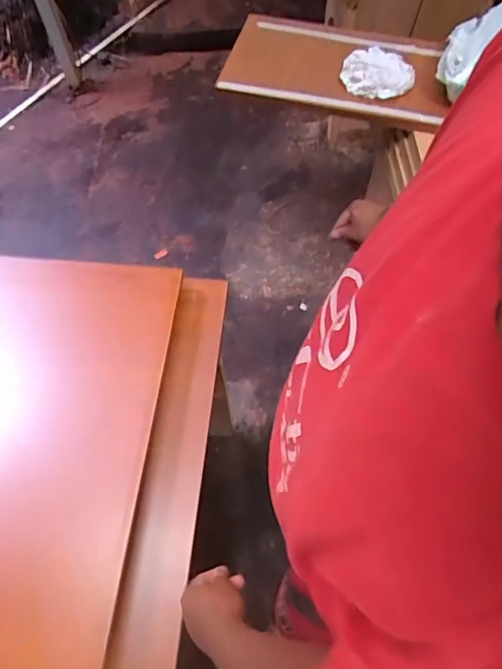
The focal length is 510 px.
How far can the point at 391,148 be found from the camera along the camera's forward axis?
114.5cm

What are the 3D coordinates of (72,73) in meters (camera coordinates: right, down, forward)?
(-0.806, -1.176, 2.281)

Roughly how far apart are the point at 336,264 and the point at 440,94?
2.186 ft

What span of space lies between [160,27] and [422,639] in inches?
112.85

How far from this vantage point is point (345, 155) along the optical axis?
2.026 m

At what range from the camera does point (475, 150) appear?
275mm

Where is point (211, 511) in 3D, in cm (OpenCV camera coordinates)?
(-10.7, 47.8, 136.9)

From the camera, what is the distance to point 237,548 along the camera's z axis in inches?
52.20

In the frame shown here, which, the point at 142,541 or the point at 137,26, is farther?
the point at 137,26

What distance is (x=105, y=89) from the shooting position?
7.557ft

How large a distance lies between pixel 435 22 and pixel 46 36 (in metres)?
1.756

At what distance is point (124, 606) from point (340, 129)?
1.744 meters

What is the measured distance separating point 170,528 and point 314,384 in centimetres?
59.0

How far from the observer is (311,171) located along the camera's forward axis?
1983 millimetres

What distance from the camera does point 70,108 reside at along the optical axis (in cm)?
221.3

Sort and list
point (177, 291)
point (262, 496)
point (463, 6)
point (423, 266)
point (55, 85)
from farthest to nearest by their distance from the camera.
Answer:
point (55, 85) → point (463, 6) → point (262, 496) → point (177, 291) → point (423, 266)

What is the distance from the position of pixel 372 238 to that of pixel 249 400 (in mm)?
1228

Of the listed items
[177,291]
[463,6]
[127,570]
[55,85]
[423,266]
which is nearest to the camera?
[423,266]

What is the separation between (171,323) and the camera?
1.036 m

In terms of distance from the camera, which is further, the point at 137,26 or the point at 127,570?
the point at 137,26

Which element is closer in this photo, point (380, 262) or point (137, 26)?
point (380, 262)

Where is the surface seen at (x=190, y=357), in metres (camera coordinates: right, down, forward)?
(-0.123, 0.047, 1.030)

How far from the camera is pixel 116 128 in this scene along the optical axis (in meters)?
2.132
